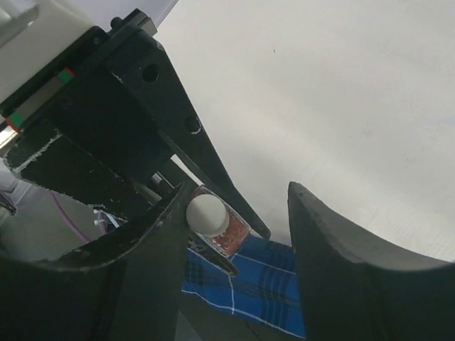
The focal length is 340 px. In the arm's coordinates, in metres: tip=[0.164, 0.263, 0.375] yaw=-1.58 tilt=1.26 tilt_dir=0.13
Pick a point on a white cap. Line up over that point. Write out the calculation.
White cap: pixel (208, 216)
Where the gripper would land: (345, 245)
Error right in the image ≈ -0.009 m
Error up in the image ≈ -0.013 m, after correcting for the viewing angle (in raw pixels, the point is above the landing spot)
Image right, in the arm's axes = (cos(yaw), sin(yaw)) = (cos(-1.58), sin(-1.58)) = (-0.009, -1.000)
Image up, in the arm's axes = (-sin(yaw), cos(yaw)) = (1.000, -0.009)
Move = error right × image right + error up × image up = -0.009 × (-0.009, -1.000) + (-0.013) × (1.000, -0.009) = (-0.013, 0.009) m
Target = tip + move = (0.164, 0.263) + (-0.013, 0.009) = (0.151, 0.272) m
Length of the move = √((-0.013)² + 0.009²) = 0.016 m
Lined up already (within 0.02 m)? 0.016 < 0.02, so yes
